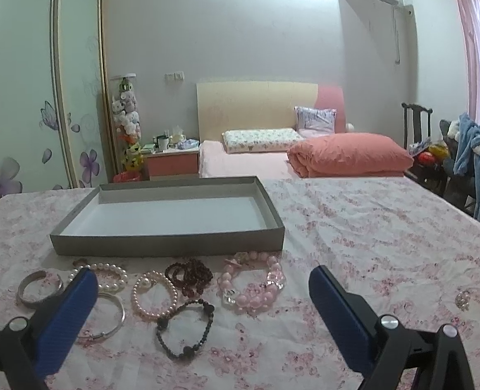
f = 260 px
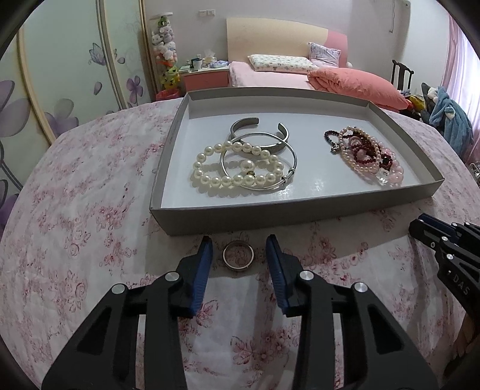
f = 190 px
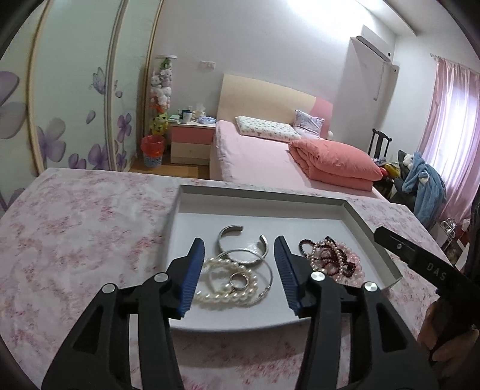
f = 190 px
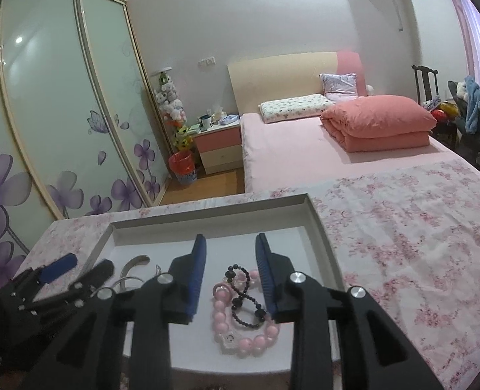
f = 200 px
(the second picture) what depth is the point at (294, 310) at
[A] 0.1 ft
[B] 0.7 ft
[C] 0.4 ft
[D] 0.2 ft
[D] 0.2 ft
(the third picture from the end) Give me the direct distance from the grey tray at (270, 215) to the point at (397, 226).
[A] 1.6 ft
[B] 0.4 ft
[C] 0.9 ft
[B] 0.4 ft
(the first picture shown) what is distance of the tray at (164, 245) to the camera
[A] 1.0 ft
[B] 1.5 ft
[A] 1.0 ft
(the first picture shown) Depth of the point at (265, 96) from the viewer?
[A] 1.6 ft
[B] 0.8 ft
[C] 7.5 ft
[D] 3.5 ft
[C] 7.5 ft
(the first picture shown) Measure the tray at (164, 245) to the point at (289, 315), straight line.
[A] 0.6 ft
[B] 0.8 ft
[A] 0.6 ft
